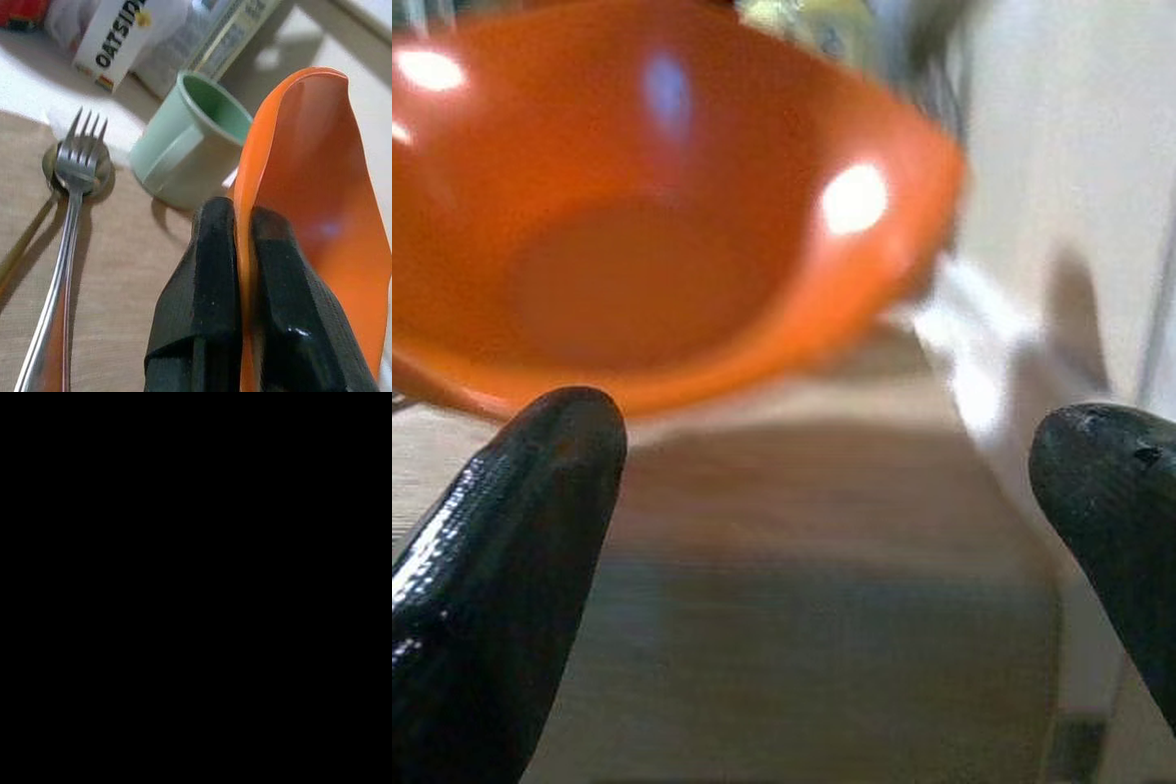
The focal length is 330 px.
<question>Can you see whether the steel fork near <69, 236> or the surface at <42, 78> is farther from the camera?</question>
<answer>the surface at <42, 78></answer>
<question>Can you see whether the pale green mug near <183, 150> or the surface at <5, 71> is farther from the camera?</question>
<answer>the surface at <5, 71></answer>
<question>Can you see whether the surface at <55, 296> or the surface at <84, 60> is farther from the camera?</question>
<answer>the surface at <84, 60></answer>
